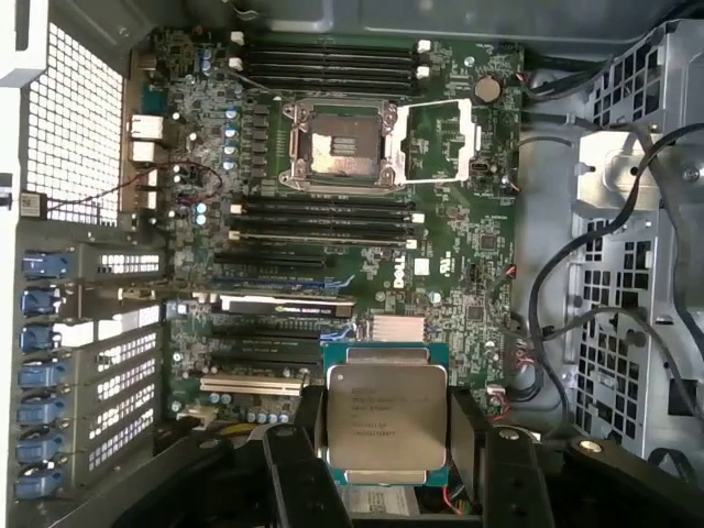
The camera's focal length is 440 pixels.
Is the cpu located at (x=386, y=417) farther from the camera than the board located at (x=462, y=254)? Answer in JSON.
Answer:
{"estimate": false}
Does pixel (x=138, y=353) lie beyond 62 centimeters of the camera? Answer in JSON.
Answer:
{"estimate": false}
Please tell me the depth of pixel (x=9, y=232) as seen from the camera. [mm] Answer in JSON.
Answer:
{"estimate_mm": 207}
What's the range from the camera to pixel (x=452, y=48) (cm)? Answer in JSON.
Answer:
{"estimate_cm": 35.4}
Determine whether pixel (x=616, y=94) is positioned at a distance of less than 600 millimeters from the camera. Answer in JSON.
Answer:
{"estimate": true}
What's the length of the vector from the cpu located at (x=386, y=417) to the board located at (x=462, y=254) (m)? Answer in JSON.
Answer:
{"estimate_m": 0.227}
